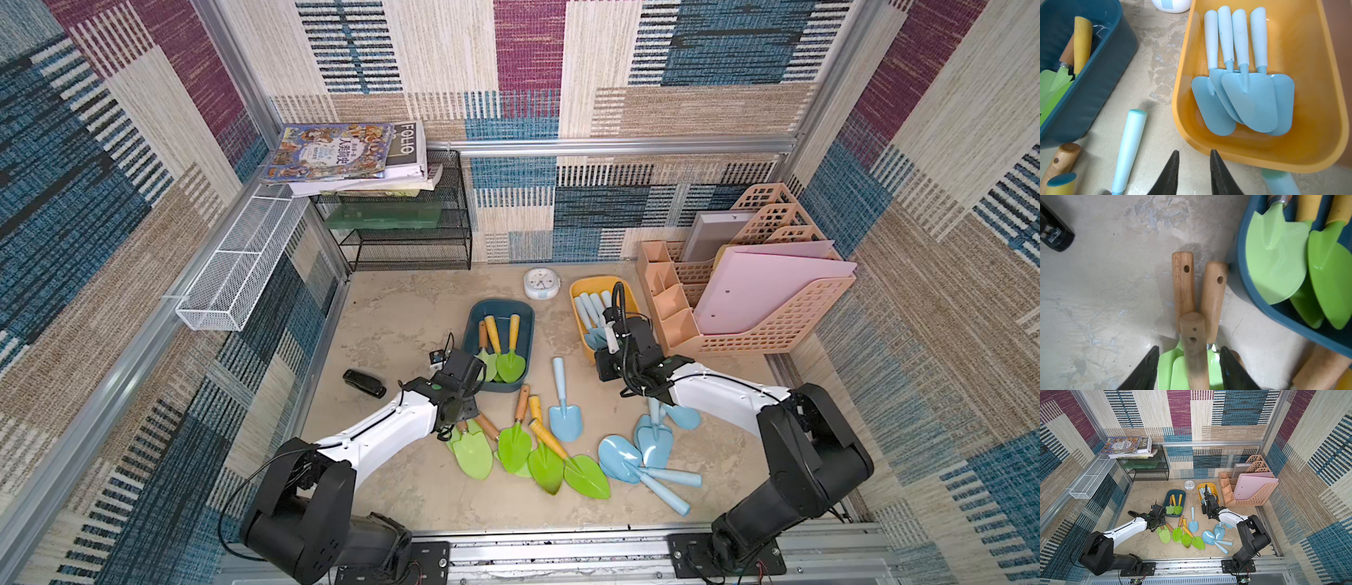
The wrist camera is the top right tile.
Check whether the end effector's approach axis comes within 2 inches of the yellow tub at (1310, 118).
no

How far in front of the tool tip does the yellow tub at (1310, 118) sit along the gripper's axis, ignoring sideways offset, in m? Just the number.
0.041

